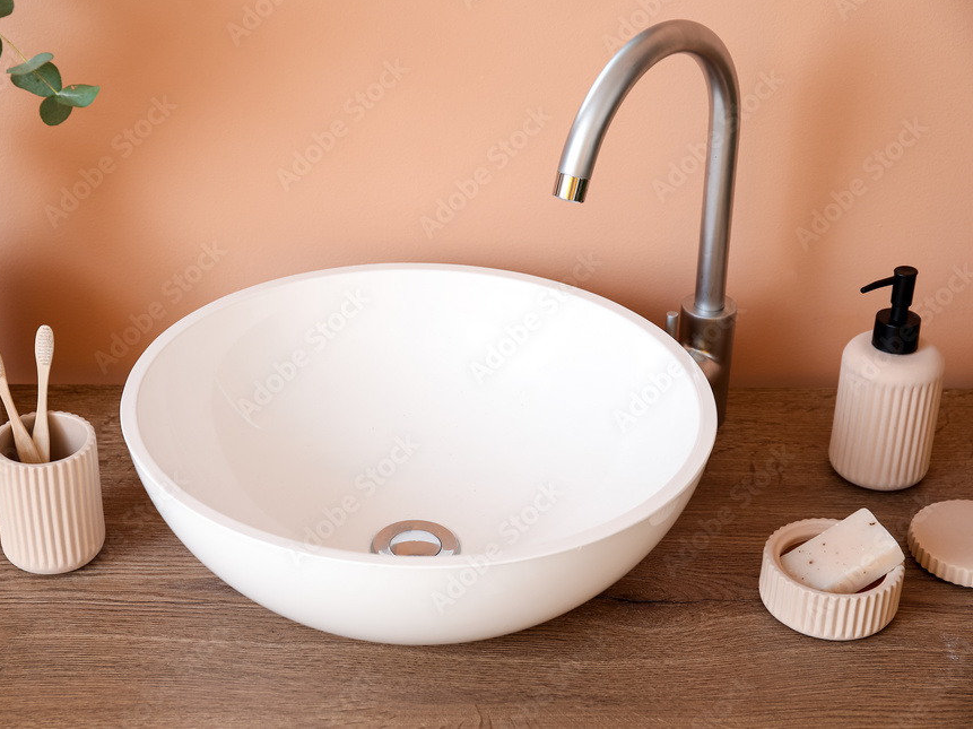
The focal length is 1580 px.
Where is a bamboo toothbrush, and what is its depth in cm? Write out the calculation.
Position in the image: (42, 402)
Endpoints: (42, 456), (44, 324)
Size in the image = √((44 − 42)² + (456 − 324)²) = 132 px
Physical size ≈ 9.3 cm
Depth = focal length × physical size ÷ size in the image = 1580 × 9.3 ÷ 132 = 111.3 cm
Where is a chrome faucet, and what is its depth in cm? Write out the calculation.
Position in the image: (713, 236)
Endpoints: (645, 33), (723, 419)
Size in the image = √((723 − 645)² + (419 − 33)²) = 394 px
Physical size ≈ 28.0 cm
Depth = focal length × physical size ÷ size in the image = 1580 × 28.0 ÷ 394 = 112.3 cm
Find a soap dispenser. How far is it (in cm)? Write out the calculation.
Position in the image: (887, 397)
Endpoints: (876, 489), (903, 266)
Size in the image = √((903 − 876)² + (489 − 266)²) = 225 px
Physical size ≈ 16.5 cm
Depth = focal length × physical size ÷ size in the image = 1580 × 16.5 ÷ 225 = 115.9 cm
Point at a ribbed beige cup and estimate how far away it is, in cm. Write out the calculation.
Position in the image: (50, 497)
Endpoints: (49, 413), (50, 573)
Size in the image = √((50 − 49)² + (573 − 413)²) = 160 px
Physical size ≈ 11.2 cm
Depth = focal length × physical size ÷ size in the image = 1580 × 11.2 ÷ 160 = 110.6 cm
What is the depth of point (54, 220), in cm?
128.9
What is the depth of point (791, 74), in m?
1.212
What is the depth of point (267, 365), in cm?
121.5
